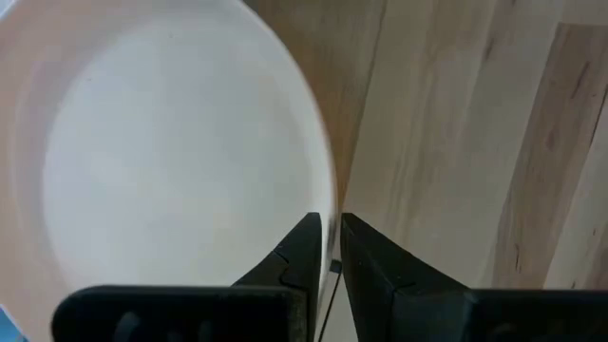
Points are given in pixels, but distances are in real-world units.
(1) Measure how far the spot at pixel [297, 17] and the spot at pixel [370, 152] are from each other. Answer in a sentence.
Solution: That's roughly 13.4 cm.
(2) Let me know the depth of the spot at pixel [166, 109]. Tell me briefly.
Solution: Close to 14.3 cm.
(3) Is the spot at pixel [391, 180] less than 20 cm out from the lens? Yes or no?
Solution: No
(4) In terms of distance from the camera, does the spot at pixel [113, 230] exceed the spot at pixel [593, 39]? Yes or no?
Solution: No
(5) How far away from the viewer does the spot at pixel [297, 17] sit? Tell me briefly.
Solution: Approximately 26.8 cm.
